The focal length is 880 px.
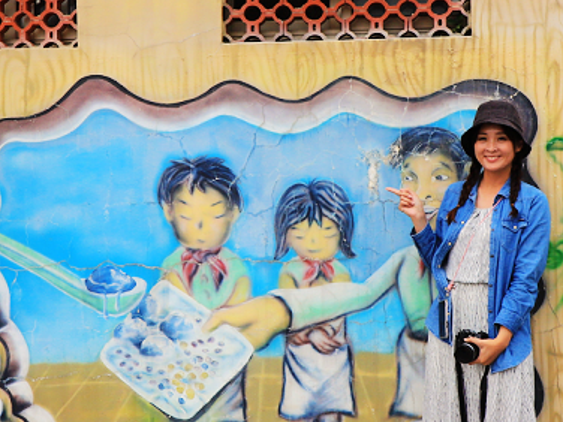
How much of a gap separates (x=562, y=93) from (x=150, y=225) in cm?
203

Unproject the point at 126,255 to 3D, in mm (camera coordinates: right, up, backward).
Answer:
(-750, -213, -4273)

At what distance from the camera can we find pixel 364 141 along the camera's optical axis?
414cm

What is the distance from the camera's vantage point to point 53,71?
4295 mm

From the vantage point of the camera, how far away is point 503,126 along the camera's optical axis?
3.69m

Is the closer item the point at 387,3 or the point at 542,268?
the point at 542,268

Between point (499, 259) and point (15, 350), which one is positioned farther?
point (15, 350)

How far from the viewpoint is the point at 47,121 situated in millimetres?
4303

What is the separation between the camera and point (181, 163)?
423 centimetres

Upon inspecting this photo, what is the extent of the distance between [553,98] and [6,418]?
3043 millimetres

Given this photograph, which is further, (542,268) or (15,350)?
(15,350)

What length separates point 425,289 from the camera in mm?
4167

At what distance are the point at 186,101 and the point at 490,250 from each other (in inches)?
62.6

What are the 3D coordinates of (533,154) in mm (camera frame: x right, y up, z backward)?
(1166, 260, -4070)

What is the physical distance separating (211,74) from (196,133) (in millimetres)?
296

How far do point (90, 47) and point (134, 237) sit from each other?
951 mm

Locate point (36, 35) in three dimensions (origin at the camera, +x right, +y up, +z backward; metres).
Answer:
(-1.26, 0.91, -4.52)

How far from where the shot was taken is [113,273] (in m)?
4.29

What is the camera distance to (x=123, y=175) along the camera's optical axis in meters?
4.26

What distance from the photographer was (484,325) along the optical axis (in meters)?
3.71

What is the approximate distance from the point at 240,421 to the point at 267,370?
11.0 inches
